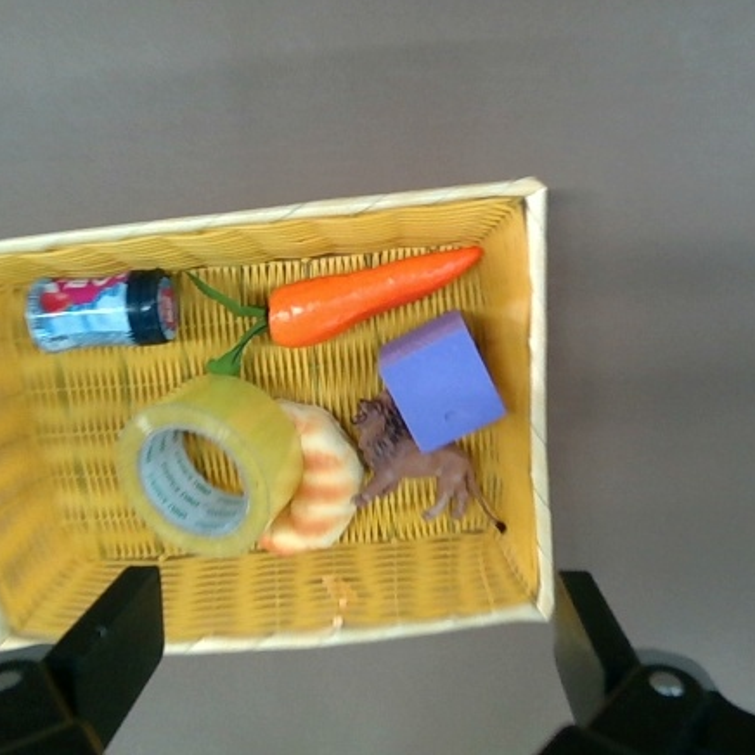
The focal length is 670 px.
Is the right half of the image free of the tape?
yes
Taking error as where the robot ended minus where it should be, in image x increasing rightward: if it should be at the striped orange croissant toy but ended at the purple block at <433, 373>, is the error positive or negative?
positive
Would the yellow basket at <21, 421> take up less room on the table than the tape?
no
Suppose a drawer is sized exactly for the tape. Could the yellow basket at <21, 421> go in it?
no
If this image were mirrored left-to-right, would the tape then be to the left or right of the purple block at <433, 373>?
right
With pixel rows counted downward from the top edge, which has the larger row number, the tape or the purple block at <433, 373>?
the tape
